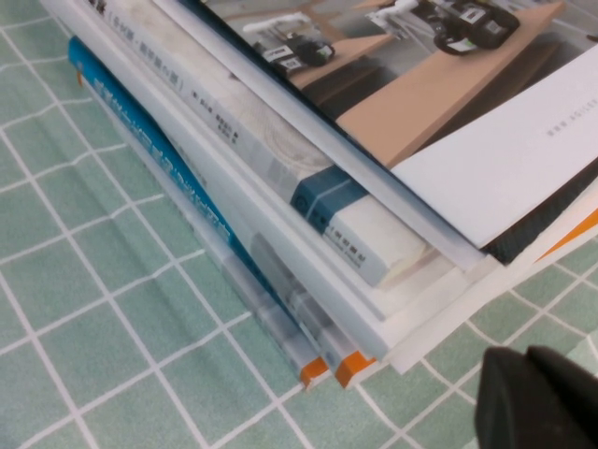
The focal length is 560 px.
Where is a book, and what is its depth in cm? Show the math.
Pixel: (334, 205)
Edge pixels: (231, 148), (269, 108)
Size in pixels = √((269 − 231)² + (148 − 108)²) = 55 px
Real size ≈ 2.3 cm
Depth = focal length × real size / size in pixels = 560 × 2.3 / 55 = 23.4 cm
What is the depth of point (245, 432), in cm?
25.0
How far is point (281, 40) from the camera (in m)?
0.26
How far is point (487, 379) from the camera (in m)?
0.11
